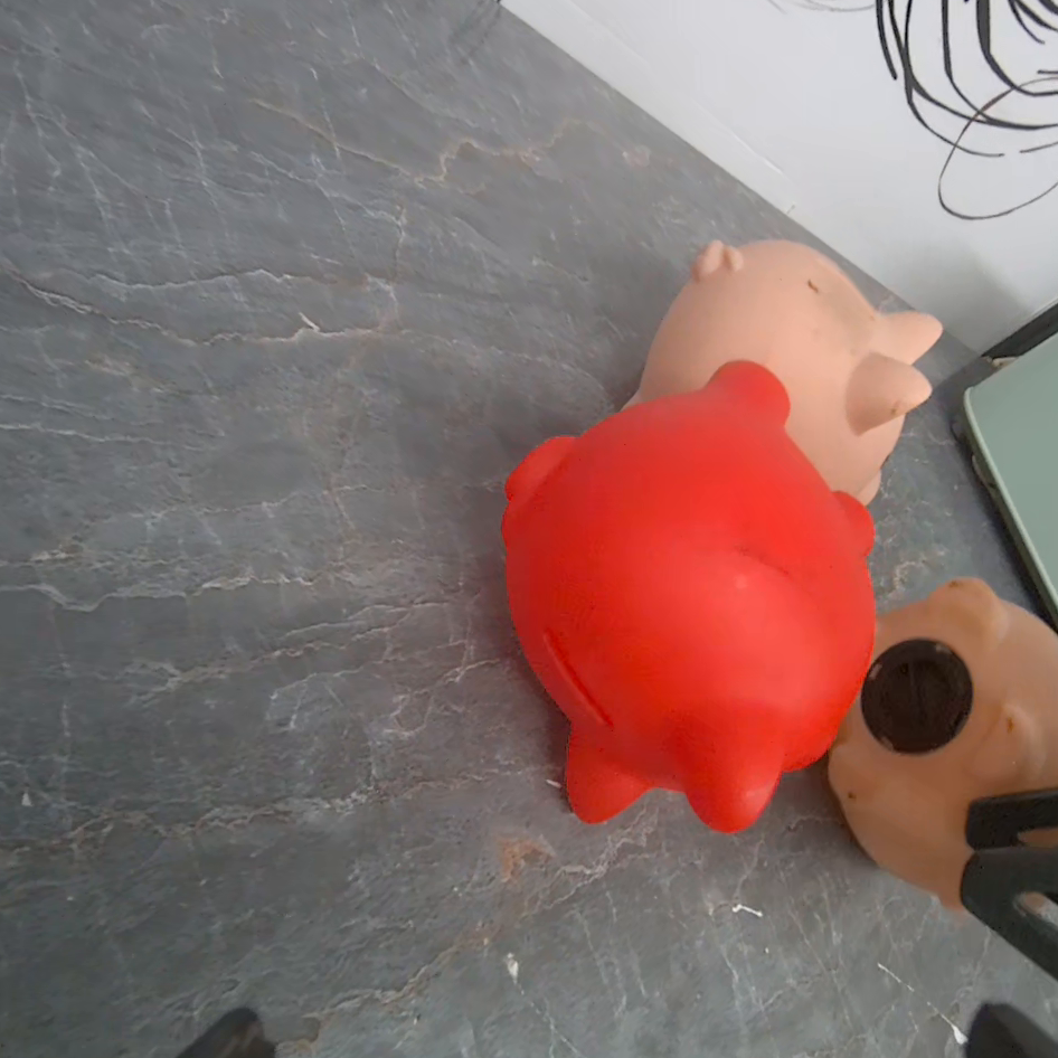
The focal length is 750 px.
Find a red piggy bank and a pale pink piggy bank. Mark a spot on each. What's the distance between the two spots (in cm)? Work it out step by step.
Red piggy bank: at (686, 575), depth ≈ 19.1 cm
Pale pink piggy bank: at (768, 305), depth ≈ 28.6 cm
Gap across the image ≈ 10.6 cm
Depth gap = 28.6 - 19.1 = 9.5 cm
Distance = √(gap across the image² + depth gap²) = √(10.6² + 9.5²) = 14.2 cm
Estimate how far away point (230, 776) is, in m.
0.186
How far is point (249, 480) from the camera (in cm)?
21.9
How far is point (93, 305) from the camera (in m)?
0.209
